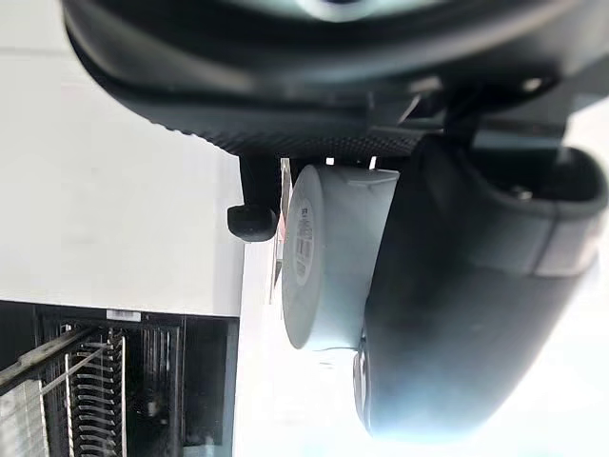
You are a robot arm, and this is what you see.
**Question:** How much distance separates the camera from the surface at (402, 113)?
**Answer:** Depth: 53 mm.

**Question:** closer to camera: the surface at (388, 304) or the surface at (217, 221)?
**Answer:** The surface at (388, 304) is closest.

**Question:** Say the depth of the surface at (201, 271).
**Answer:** Estimated at 532 mm.

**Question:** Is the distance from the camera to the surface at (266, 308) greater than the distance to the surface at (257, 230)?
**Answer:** yes

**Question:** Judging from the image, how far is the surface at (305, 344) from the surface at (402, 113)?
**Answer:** They're about 72 mm apart.

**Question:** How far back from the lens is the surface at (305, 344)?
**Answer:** Maybe 92 mm.

